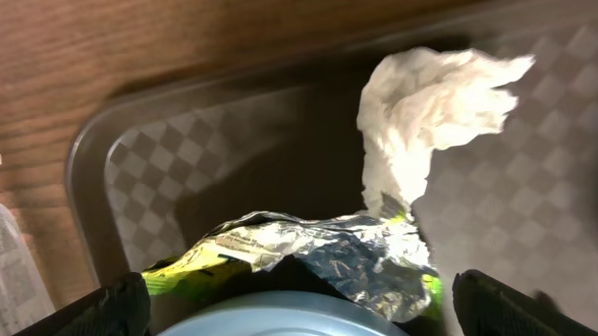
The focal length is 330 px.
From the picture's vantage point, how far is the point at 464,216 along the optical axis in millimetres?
173

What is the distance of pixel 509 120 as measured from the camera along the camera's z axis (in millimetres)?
164

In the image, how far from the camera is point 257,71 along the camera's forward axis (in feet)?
0.552

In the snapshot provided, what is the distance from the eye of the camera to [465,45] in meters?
0.161

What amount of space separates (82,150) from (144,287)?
0.394 feet

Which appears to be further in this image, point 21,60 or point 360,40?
point 21,60

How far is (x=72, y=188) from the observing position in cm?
18.0

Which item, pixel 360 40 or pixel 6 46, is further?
pixel 6 46

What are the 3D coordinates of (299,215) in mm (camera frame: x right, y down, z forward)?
(0, 26, 182)

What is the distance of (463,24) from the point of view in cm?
15.9

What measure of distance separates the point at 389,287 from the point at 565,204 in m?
0.100

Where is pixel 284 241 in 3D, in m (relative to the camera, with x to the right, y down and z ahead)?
(-0.006, 0.031, 0.138)

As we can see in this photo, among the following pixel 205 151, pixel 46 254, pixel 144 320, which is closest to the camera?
pixel 144 320

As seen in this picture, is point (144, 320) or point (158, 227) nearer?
point (144, 320)

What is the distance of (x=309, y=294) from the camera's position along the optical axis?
0.162m

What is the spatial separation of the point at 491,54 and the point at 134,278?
178mm

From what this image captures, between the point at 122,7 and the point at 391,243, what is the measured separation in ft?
0.609

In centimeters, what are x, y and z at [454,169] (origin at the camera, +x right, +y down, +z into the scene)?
(8.0, 0.1, 17.0)

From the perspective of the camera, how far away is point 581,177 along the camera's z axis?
0.538 feet

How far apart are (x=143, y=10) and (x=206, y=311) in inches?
6.24

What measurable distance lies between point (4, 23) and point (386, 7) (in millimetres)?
212

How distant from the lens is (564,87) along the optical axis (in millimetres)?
159

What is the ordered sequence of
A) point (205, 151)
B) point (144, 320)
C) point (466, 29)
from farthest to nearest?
point (205, 151) > point (466, 29) > point (144, 320)
